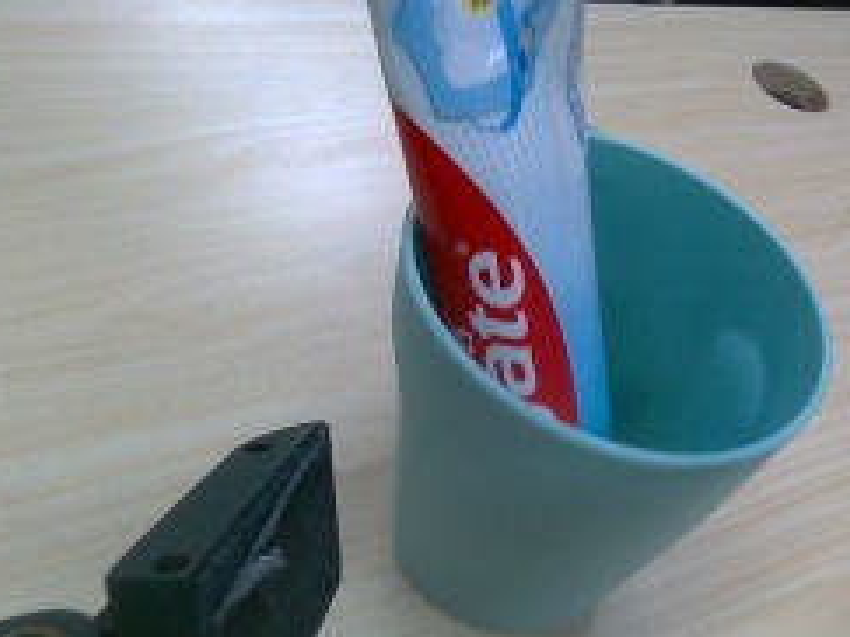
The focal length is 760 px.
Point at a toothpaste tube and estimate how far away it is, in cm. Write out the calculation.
Location: (515, 225)
Endpoints: (418, 223), (589, 212)
Size in the image = √((589 − 418)² + (223 − 212)²) = 171 px
True size ≈ 3.2 cm
Depth = focal length × true size / size in the image = 760 × 3.2 / 171 = 14.2 cm
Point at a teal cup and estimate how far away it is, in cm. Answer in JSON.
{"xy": [582, 474], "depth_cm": 12.6}
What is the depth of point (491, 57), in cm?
11.6
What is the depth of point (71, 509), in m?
0.192
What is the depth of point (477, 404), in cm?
12.5
